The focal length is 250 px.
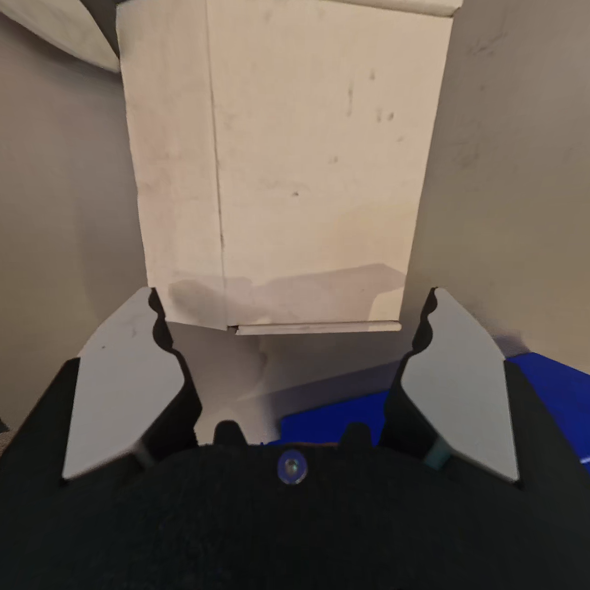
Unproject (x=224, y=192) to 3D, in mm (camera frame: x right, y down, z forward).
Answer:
(-34, -50, 120)

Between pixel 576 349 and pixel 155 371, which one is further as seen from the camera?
pixel 576 349

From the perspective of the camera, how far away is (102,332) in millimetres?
86

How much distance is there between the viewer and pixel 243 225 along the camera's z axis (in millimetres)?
126

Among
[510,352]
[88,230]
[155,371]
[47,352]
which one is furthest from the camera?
[510,352]

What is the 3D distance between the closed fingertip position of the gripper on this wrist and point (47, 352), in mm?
194

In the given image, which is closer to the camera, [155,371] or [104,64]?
[155,371]

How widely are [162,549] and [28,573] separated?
0.022 m

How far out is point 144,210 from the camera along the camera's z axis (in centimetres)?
13.3

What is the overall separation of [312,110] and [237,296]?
9.7 cm

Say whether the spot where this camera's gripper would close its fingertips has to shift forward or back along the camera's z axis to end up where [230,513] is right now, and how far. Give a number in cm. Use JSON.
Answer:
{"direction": "back", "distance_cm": 10.0}

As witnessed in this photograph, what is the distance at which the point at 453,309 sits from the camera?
9.9 centimetres

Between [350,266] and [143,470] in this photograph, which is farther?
[350,266]

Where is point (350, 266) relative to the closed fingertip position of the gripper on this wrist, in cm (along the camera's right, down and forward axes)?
(3.2, -0.6, -0.3)

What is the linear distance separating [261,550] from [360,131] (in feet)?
0.481

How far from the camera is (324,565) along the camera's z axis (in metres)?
0.038

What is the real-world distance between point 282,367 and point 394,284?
0.122 m

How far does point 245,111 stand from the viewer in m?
0.110

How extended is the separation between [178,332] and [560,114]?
32.8 centimetres

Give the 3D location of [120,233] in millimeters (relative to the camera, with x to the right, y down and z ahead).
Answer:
(-116, -41, 165)

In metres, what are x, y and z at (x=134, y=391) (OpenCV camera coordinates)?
(-0.044, 0.026, 0.067)

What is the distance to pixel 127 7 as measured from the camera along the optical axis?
10.7cm

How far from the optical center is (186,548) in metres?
0.039

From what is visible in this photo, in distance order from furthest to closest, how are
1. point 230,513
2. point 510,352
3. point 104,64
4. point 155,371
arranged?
point 510,352, point 104,64, point 155,371, point 230,513

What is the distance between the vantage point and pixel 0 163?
0.144 metres

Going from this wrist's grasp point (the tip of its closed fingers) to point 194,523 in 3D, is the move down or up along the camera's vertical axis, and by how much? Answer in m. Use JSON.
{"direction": "down", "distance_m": 0.049}

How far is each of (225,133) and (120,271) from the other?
4.82 inches
